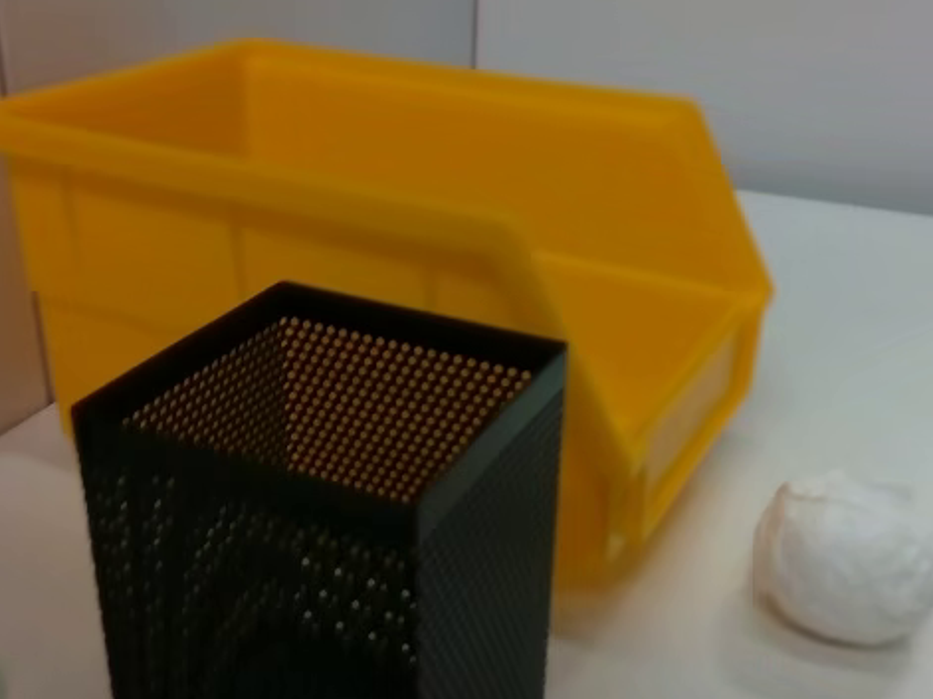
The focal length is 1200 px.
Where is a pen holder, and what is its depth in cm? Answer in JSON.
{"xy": [319, 480], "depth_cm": 20.0}
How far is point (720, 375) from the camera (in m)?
0.382
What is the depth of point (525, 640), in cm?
26.7
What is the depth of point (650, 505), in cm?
33.2
